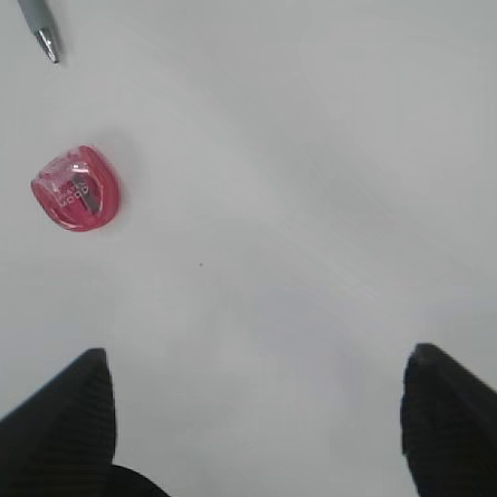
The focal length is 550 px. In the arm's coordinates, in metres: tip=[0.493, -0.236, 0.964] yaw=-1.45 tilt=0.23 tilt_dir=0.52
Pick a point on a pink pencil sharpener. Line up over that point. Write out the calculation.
Pink pencil sharpener: at (75, 189)
Going straight down, the gripper lands at: (278, 225)
Offset right in the image ≈ -0.102 m
Offset up in the image ≈ 0.019 m
Image right, in the arm's axes = (cos(yaw), sin(yaw)) = (cos(-1.45), sin(-1.45)) = (0.121, -0.993)
Image up, in the arm's axes = (-sin(yaw), cos(yaw)) = (0.993, 0.121)
Move = offset right × image right + offset up × image up = -0.102 × (0.121, -0.993) + 0.019 × (0.993, 0.121) = (0.007, 0.104) m
New position = tip + move = (0.493, -0.236) + (0.007, 0.104) = (0.500, -0.132) m
Length of the move = √(0.007² + 0.104²) = 0.104 m
Lined up before moving (within 0.02 m)? 0.104 ≥ 0.02, so no
